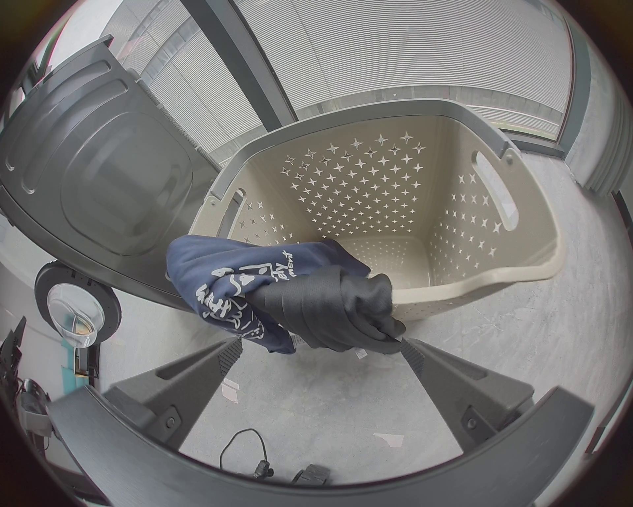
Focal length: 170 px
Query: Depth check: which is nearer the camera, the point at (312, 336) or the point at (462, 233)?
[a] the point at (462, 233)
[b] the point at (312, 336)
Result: b
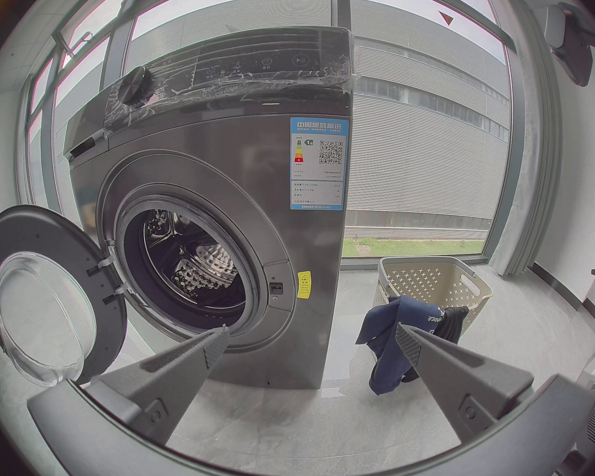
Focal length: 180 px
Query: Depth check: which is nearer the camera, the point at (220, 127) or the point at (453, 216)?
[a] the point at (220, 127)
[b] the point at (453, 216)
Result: a
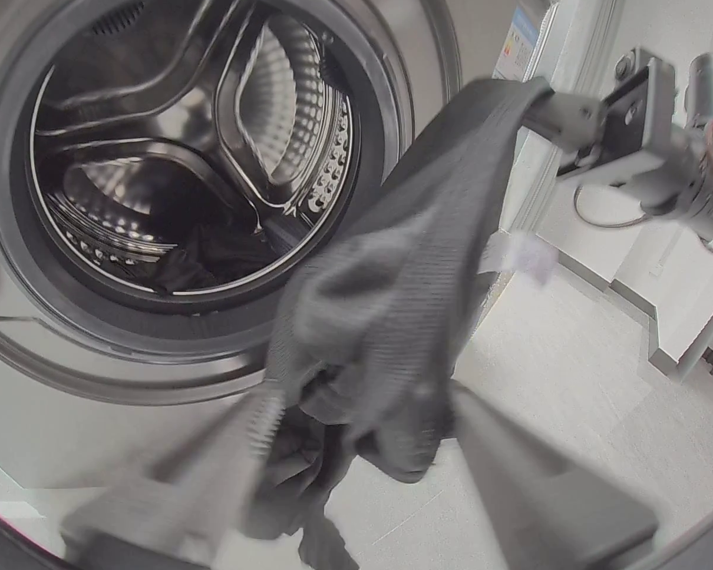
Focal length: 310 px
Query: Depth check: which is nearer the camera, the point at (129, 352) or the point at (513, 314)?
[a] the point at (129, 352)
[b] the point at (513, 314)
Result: a
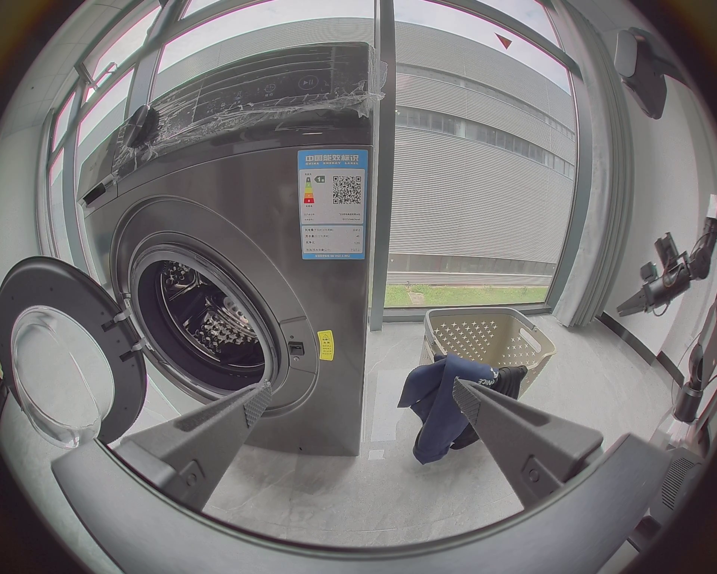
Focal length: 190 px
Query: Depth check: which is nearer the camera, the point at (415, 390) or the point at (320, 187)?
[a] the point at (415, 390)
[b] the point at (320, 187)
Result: b
